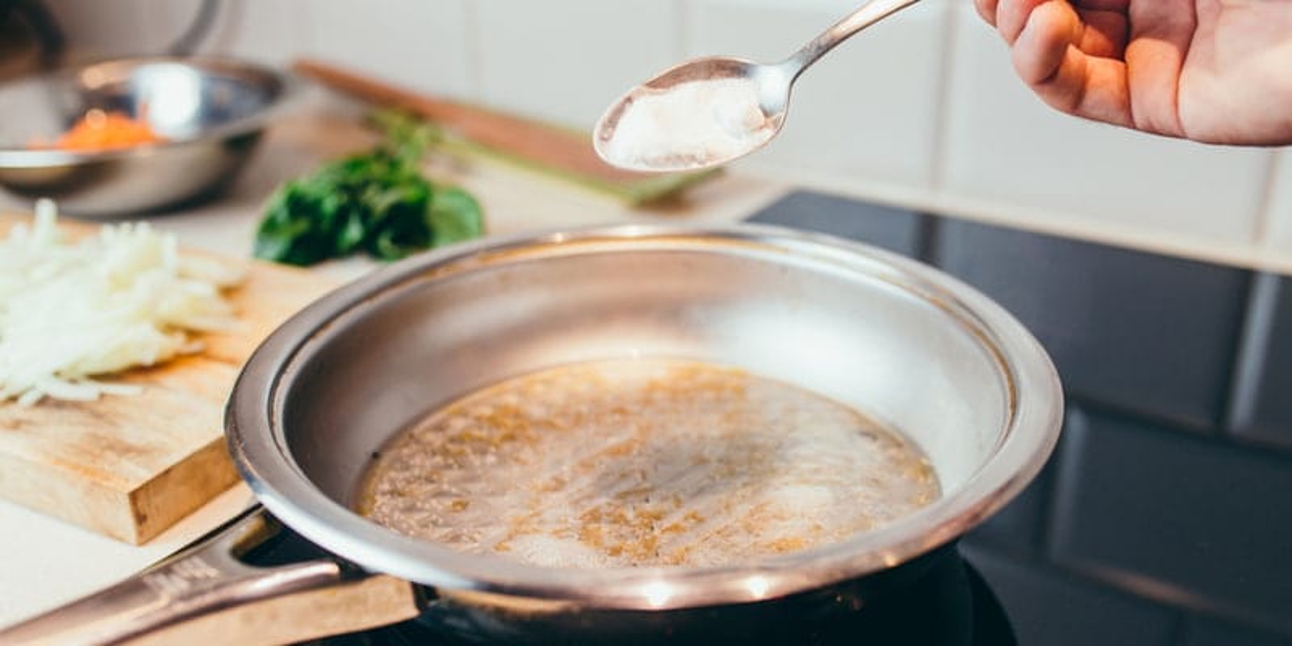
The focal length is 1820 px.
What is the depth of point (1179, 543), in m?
0.61
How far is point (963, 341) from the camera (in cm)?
65.2
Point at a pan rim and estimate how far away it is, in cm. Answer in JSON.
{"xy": [646, 585], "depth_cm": 49.9}
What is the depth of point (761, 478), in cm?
63.7
